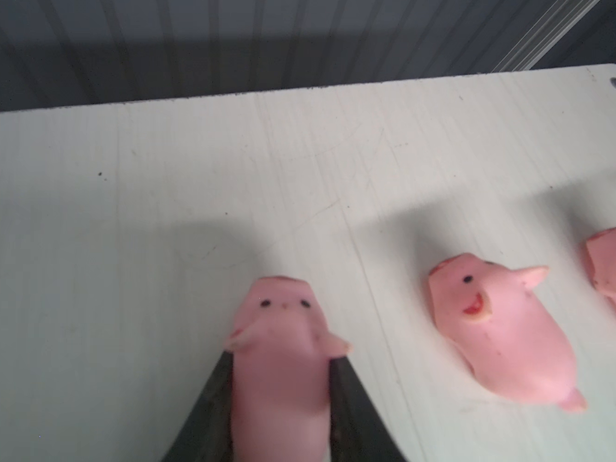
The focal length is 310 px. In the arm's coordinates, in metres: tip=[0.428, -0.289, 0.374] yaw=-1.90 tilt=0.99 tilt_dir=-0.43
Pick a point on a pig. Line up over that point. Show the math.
Pig: pixel (279, 331)
Going straight down, the gripper lands at: (279, 366)
Offset right in the picture ≈ -0.003 m
Offset up in the picture ≈ 0.008 m
Picture right, in the arm's axes = (cos(yaw), sin(yaw)) = (cos(-1.90), sin(-1.90)) = (-0.323, -0.946)
Picture up, in the arm's axes = (-sin(yaw), cos(yaw)) = (0.946, -0.323)
Move = offset right × picture right + offset up × picture up = -0.003 × (-0.323, -0.946) + 0.008 × (0.946, -0.323) = (0.009, 0.000) m
New position = tip + move = (0.428, -0.289) + (0.009, 0.000) = (0.437, -0.289) m
Distance to move = √(0.009² + 0.000²) = 0.009 m
Lined up already (within 0.02 m)? 0.009 < 0.02, so yes
